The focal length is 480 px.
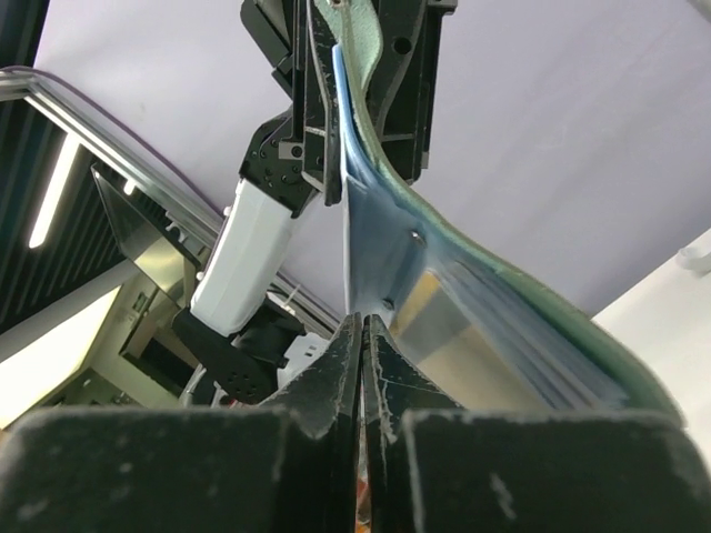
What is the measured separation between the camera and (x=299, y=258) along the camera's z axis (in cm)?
81.6

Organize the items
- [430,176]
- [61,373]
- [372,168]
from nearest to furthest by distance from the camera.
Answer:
[372,168]
[430,176]
[61,373]

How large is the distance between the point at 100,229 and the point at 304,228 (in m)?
3.980

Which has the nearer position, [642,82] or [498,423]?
[498,423]

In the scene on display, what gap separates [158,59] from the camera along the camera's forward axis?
73.2cm

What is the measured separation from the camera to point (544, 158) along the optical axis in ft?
2.083

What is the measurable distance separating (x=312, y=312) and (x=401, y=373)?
740 millimetres

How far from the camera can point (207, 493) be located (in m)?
0.031

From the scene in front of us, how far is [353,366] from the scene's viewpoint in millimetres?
99

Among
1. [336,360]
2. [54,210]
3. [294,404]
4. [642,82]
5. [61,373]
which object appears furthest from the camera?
[61,373]

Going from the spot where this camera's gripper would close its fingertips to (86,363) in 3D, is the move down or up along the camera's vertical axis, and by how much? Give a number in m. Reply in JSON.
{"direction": "down", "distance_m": 0.968}

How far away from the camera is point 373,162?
0.161 metres

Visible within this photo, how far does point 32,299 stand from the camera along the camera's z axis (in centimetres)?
391.5

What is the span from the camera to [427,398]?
0.082 m

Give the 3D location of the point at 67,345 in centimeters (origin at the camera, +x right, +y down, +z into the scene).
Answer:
(-261.3, 72.1, 438.4)

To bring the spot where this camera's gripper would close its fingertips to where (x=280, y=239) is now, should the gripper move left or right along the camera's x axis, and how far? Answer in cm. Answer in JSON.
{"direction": "left", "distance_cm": 6.5}

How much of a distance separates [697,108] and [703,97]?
0.013 m

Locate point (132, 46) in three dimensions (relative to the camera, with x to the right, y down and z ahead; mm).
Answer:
(-338, -335, 734)

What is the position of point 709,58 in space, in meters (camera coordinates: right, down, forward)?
(0.405, -0.239, 0.537)

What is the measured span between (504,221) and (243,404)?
433 mm

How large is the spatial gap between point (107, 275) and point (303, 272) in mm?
4301

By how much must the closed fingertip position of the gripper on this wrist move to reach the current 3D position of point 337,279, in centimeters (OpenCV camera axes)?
(-3.2, 0.4, 66.2)

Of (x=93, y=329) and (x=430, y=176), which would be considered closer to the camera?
(x=430, y=176)

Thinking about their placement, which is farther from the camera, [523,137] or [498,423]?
[523,137]

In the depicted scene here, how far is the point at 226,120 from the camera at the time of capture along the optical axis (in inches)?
29.29

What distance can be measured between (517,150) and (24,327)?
14.470 ft

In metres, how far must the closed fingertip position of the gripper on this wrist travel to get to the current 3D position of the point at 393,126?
0.121
